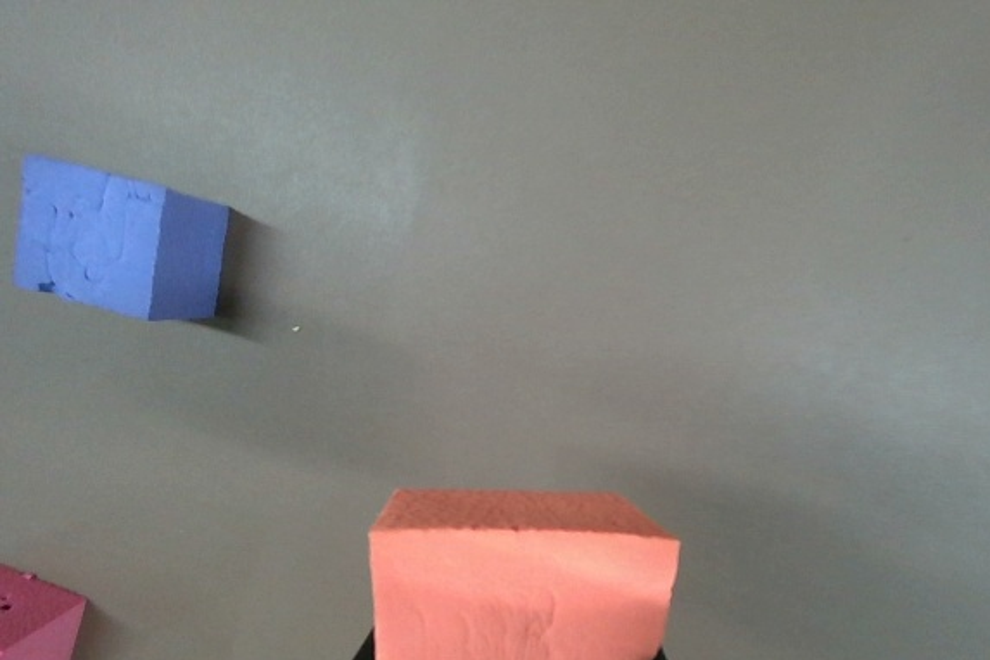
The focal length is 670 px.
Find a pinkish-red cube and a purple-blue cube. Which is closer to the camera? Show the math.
Pinkish-red cube: at (31, 643), depth ≈ 35.2 cm
Purple-blue cube: at (121, 241), depth ≈ 29.3 cm
Comparison: 29.3 < 35.2
Answer: purple-blue cube
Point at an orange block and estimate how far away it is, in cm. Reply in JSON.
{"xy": [517, 640], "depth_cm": 12.5}
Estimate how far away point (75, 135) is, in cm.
34.0
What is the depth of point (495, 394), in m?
0.362
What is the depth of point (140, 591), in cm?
38.7
